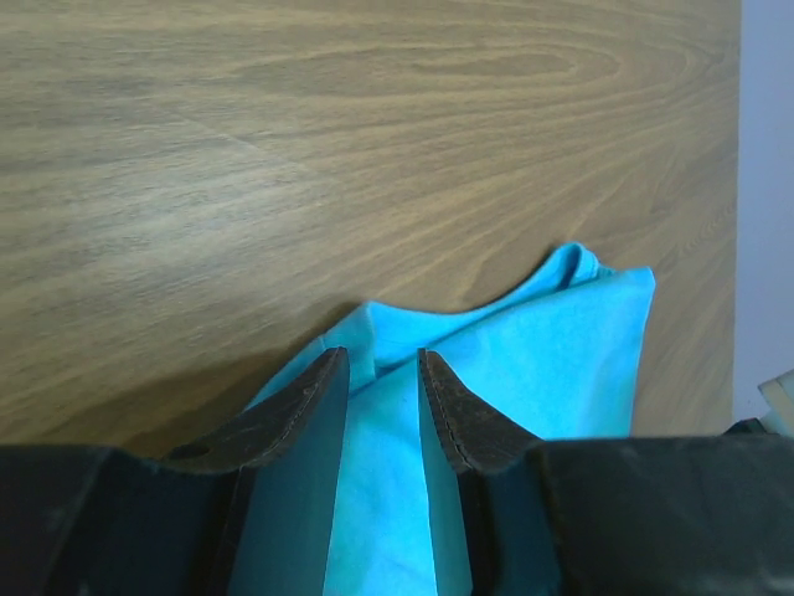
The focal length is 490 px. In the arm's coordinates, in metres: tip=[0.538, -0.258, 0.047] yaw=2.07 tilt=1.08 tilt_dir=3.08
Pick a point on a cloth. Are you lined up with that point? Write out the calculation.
Cloth: pixel (550, 353)
Where the gripper would land if it went straight down: (334, 350)
Gap right in the image: about 0.114 m
Gap up in the image: about -0.011 m
Image right, in the arm's axes = (cos(yaw), sin(yaw)) = (cos(2.07), sin(2.07)) = (-0.479, 0.878)
Image up, in the arm's axes = (-sin(yaw), cos(yaw)) = (-0.878, -0.479)
Move = gap right * image right + gap up * image up = 0.114 * (-0.479, 0.878) + (-0.011) * (-0.878, -0.479) = (-0.045, 0.105) m
New position = tip + move = (0.538, -0.258) + (-0.045, 0.105) = (0.493, -0.153) m
Distance to move = sqrt((-0.045)^2 + 0.105^2) = 0.114 m
Lined up (within 0.02 m)? 0.114 >= 0.02, so no
